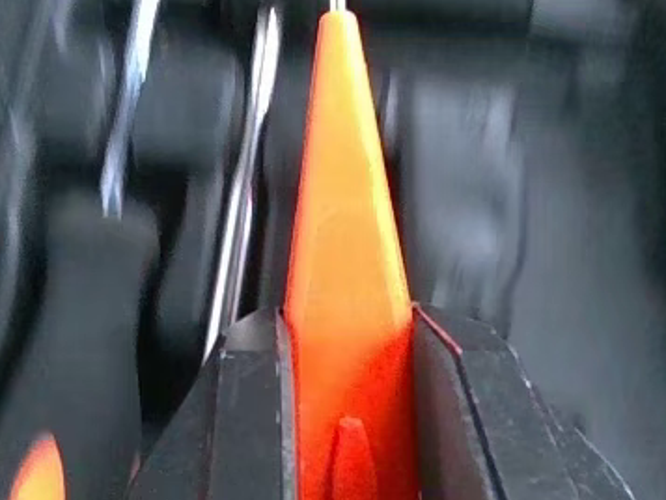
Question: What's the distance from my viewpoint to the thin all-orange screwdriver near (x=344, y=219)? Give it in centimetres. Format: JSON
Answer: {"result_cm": 9.0}

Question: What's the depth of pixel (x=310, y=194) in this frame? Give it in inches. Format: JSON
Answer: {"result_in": 3.6}

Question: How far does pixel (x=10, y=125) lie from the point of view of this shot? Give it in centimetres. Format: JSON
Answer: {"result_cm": 11.3}

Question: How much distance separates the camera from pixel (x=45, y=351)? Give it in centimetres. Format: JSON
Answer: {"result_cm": 10.2}

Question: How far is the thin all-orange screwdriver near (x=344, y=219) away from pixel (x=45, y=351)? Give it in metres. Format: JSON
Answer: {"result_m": 0.048}

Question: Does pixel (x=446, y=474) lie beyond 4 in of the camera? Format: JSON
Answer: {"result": false}

